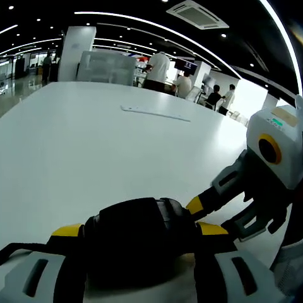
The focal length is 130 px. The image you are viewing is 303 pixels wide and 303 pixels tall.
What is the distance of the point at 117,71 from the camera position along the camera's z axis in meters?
0.903

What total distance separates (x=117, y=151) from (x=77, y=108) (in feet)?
0.710

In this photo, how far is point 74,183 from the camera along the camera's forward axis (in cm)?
15.3

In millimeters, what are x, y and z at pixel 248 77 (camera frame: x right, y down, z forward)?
(4164, -3249, 3925)

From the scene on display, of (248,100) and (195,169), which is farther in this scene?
(248,100)

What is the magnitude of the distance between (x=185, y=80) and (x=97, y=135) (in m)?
3.285

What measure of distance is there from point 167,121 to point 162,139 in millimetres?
131

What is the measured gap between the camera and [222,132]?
1.786 feet

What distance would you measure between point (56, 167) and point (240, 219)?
9.86 inches

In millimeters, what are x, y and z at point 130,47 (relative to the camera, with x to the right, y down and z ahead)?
(-866, -4638, 4551)

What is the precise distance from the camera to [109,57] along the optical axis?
842 mm

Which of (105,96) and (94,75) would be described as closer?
(105,96)

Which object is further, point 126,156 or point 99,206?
point 126,156

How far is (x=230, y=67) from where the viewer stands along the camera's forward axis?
4.022m

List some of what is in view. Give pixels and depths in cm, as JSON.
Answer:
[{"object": "black tape measure", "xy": [137, 247], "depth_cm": 5.5}]

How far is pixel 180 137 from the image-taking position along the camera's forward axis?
0.347 meters

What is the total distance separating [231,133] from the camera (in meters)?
0.596

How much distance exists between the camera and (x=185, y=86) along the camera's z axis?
2.938m
